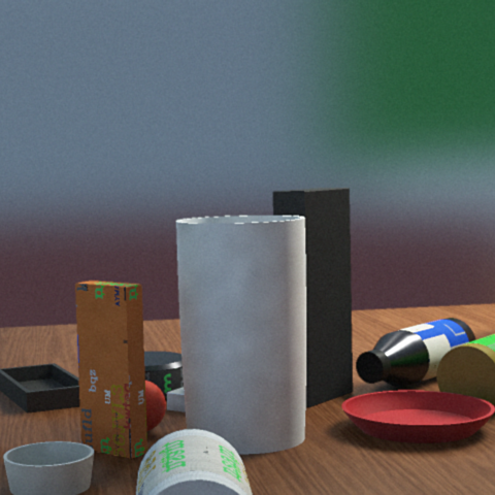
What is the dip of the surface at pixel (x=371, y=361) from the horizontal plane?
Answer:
90°
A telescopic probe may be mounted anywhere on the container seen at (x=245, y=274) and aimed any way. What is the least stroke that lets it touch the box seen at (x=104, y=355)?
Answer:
3.6 cm
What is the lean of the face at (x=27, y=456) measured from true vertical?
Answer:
8°
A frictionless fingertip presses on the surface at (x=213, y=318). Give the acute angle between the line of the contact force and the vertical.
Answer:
89°
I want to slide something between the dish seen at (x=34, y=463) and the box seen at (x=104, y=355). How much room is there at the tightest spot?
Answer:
5.1 cm
